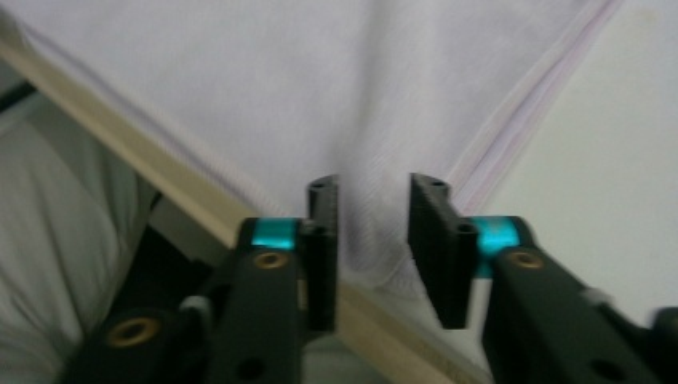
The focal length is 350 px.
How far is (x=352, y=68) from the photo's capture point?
0.581 ft

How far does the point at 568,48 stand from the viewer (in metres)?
0.17

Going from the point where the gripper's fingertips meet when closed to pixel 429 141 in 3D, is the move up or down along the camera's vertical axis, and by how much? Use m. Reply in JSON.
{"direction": "up", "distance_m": 0.028}

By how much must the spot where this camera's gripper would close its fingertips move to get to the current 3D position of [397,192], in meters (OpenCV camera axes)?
(0.012, -0.006, 0.010)

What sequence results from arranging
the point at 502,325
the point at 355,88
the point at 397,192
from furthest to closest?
the point at 355,88, the point at 397,192, the point at 502,325

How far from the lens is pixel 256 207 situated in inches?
5.34

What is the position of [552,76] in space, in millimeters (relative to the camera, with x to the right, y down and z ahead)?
(100, -54, 161)

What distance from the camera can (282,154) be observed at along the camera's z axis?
0.15 metres

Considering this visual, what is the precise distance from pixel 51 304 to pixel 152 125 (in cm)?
25.6

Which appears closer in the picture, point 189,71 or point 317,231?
point 317,231

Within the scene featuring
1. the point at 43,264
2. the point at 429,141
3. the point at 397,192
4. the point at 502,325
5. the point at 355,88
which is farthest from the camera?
the point at 43,264

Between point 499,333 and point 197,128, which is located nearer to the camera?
point 499,333

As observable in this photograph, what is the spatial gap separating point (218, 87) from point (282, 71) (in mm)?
34

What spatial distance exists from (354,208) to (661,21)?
0.19 m

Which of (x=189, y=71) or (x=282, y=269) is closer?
(x=282, y=269)

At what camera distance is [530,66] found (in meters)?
0.17

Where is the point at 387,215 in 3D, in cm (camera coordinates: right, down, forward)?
(1.6, 0.8, 11.5)

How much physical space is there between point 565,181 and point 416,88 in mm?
75

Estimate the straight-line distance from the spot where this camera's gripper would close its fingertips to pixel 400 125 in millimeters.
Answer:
59

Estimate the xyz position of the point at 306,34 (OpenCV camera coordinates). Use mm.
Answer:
(-18, -88, 195)

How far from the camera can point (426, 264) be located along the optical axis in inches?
3.38

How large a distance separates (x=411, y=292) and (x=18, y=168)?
0.39 metres

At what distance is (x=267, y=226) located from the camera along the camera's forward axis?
0.08 m

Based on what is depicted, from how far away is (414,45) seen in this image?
18.1 centimetres

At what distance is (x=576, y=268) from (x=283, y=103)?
137 millimetres

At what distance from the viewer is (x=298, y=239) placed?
2.98 inches

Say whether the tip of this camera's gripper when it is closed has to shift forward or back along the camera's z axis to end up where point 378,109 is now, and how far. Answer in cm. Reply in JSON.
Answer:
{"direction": "forward", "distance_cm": 4.8}
